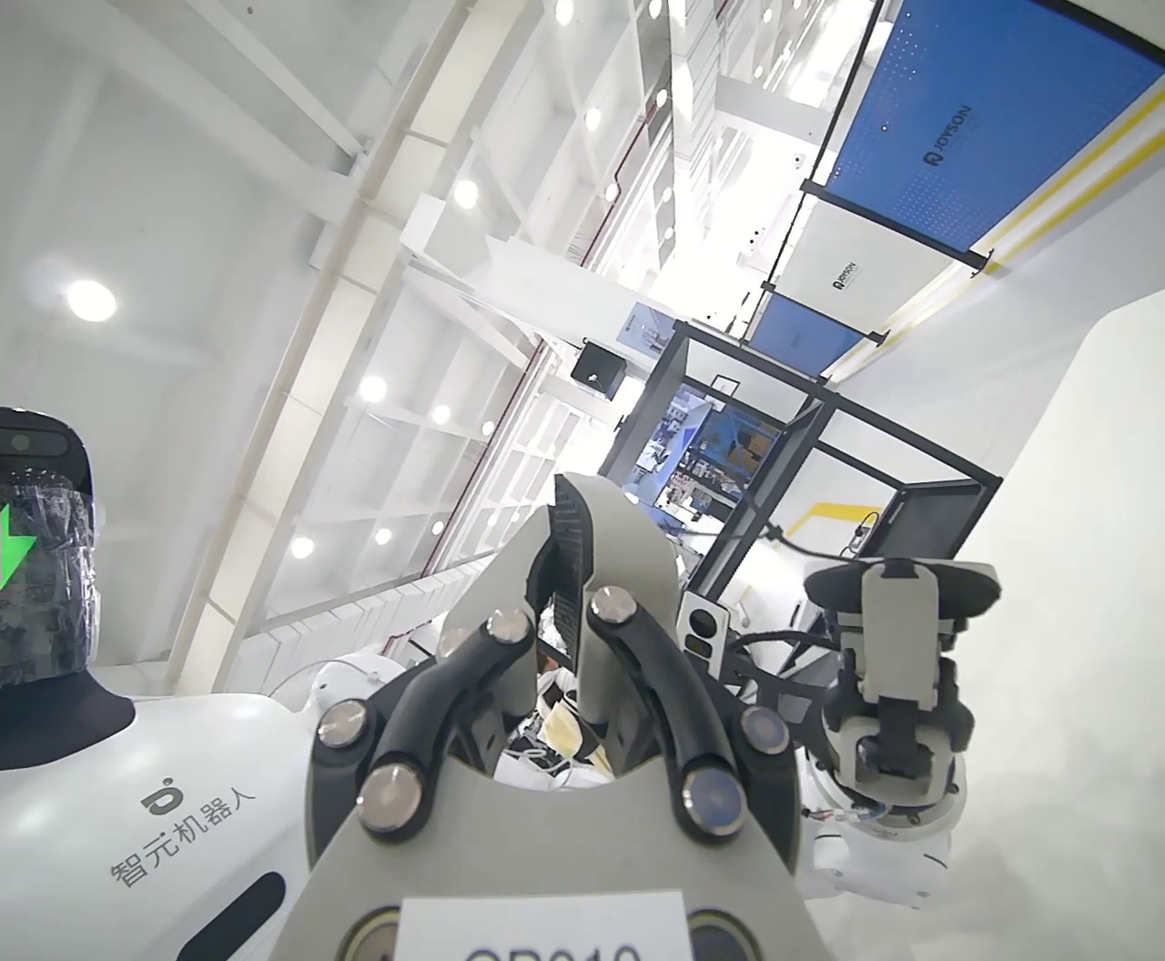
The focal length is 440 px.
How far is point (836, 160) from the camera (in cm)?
191.9
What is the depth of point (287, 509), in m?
2.401
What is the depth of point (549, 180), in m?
3.395
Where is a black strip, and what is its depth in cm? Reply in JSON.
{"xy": [977, 261], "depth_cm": 197.3}
